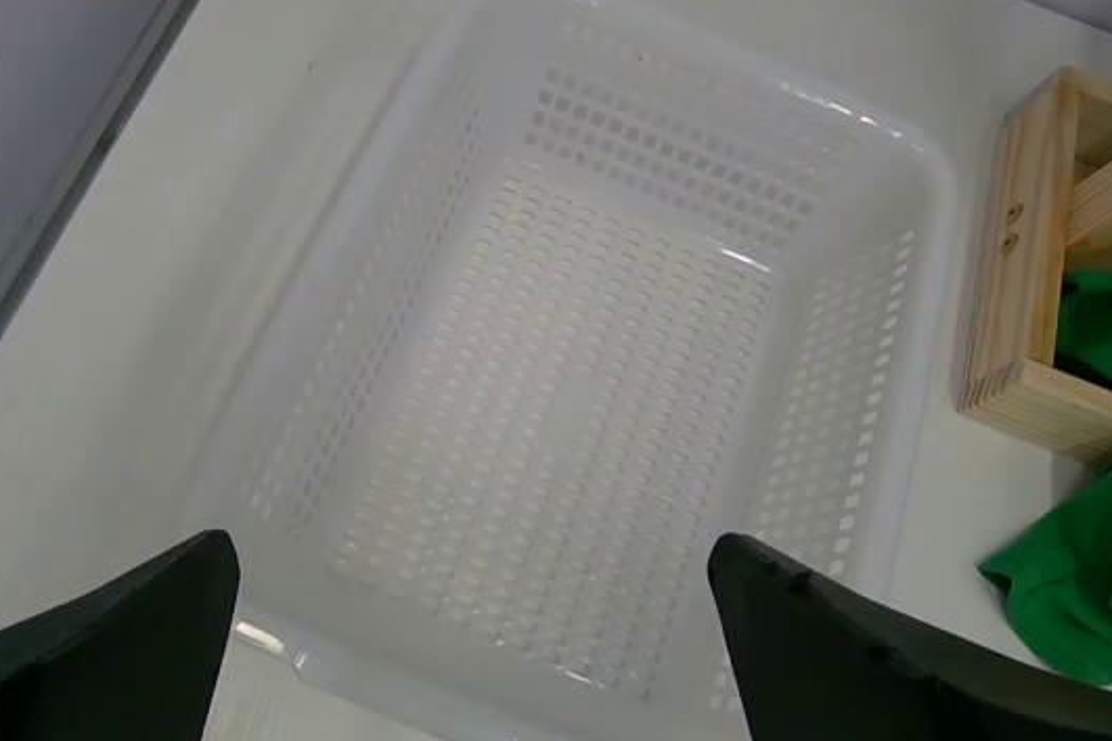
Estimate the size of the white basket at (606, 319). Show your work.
Real size ≈ 26.8 cm
Edge pixels: (302, 266), (898, 530)
Size in pixels = √((898 − 302)² + (530 − 266)²) = 652 px
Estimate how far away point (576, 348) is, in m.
0.450
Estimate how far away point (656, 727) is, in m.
0.383
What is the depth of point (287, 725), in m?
0.374
